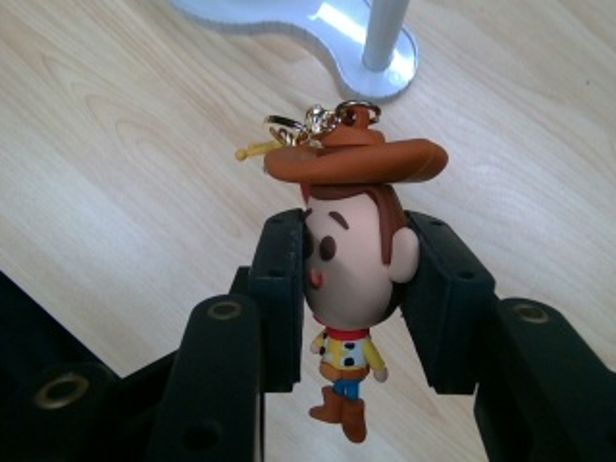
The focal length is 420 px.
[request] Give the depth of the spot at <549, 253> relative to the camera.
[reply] Close to 29.7 centimetres.
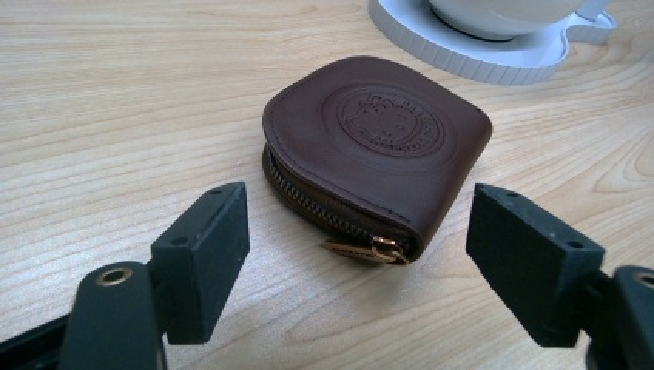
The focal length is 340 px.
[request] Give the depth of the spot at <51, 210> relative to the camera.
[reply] Close to 12.7 centimetres.
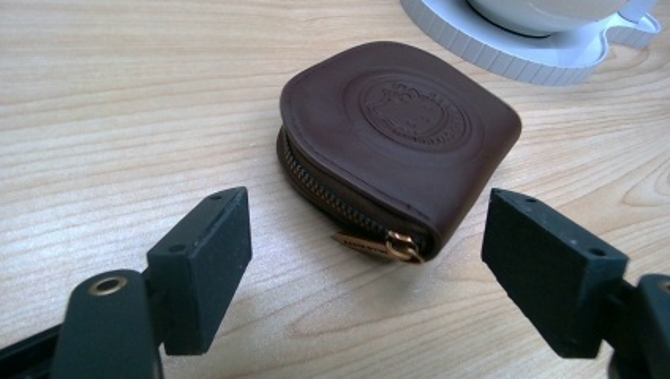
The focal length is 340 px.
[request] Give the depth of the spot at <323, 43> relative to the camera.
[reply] Close to 21.1 centimetres.
